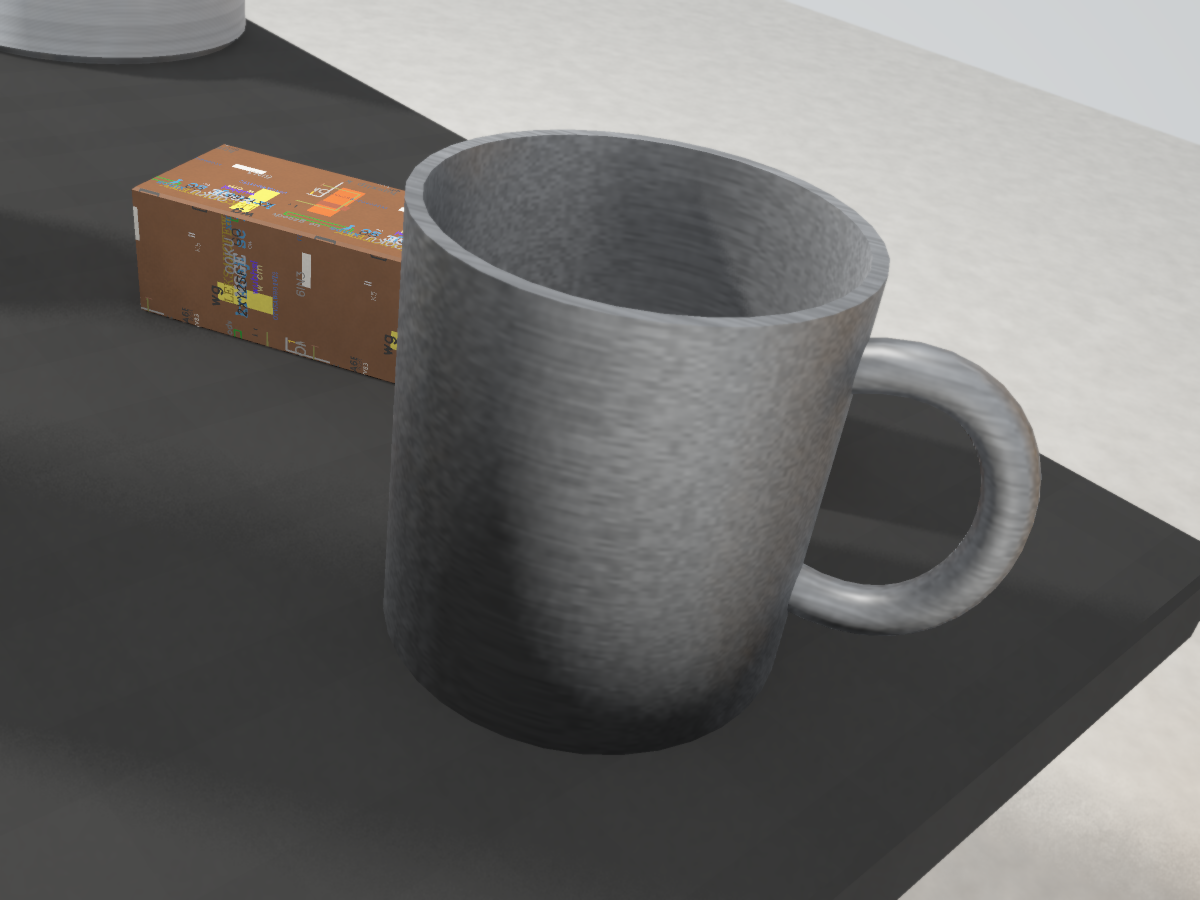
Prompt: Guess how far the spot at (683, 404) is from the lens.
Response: 178 mm

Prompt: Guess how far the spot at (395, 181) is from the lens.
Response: 442 mm

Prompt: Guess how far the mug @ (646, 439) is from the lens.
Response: 181 mm

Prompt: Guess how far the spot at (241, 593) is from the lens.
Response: 242 mm

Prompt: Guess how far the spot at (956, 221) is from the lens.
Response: 3149 mm

